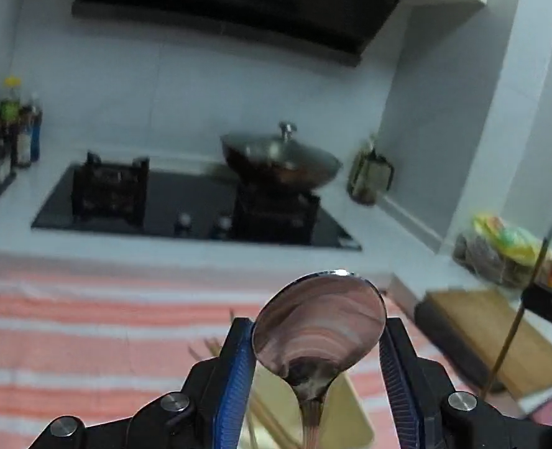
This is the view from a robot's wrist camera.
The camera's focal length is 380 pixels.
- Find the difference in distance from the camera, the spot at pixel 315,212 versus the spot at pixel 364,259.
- In this image, the spot at pixel 315,212 is behind the spot at pixel 364,259 by roughly 0.14 m.
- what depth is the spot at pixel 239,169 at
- The camera sees the spot at pixel 239,169 at a depth of 0.92 m.
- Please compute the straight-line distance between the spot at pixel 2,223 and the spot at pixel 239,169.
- The straight-line distance between the spot at pixel 2,223 and the spot at pixel 239,169 is 0.56 m.
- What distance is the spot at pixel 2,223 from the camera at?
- The camera's distance to the spot at pixel 2,223 comes out to 0.63 m.
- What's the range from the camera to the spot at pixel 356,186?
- The spot at pixel 356,186 sits 1.29 m from the camera.
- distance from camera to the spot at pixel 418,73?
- Looking through the camera, the spot at pixel 418,73 is about 1.12 m away.
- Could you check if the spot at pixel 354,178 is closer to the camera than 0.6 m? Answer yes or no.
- no
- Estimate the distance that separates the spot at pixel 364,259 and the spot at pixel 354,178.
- Straight-line distance, the spot at pixel 364,259 to the spot at pixel 354,178: 0.50 m.
